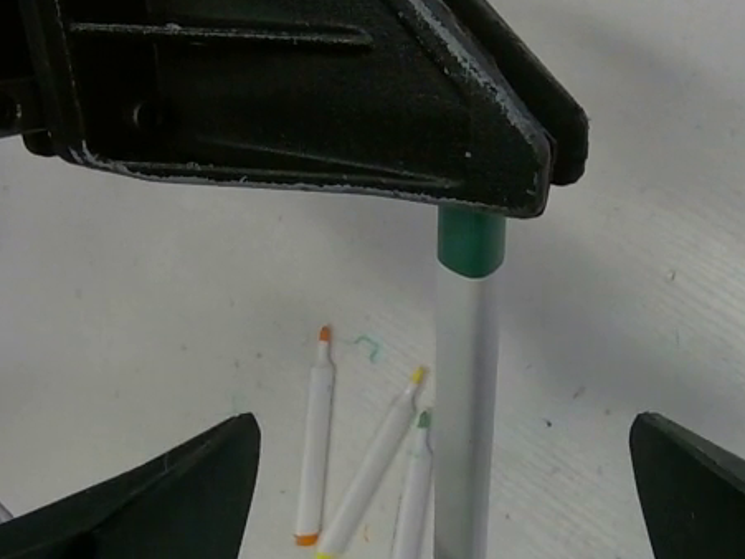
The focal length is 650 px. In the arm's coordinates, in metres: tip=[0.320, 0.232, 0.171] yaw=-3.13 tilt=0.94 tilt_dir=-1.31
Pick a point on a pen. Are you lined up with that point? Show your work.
Pen: at (471, 234)
Where the gripper would land if it went straight down: (558, 364)
Error right in the picture ≈ 0.014 m, ignoring height (the point only appears left of the landing spot because of the viewpoint)
Error up in the picture ≈ 0.033 m
Picture right, in the arm's axes = (cos(yaw), sin(yaw)) = (cos(-3.13), sin(-3.13)) = (-1.000, -0.012)
Picture up, in the arm's axes = (-sin(yaw), cos(yaw)) = (0.012, -1.000)
Move = error right · picture right + error up · picture up = 0.014 · (-1.000, -0.012) + 0.033 · (0.012, -1.000) = (-0.014, -0.033) m
Goal = tip + move = (0.320, 0.232) + (-0.014, -0.033) = (0.306, 0.199) m
Length of the move = √((-0.014)² + (-0.033)²) = 0.036 m
Lined up (within 0.02 m)? 0.036 ≥ 0.02, so no
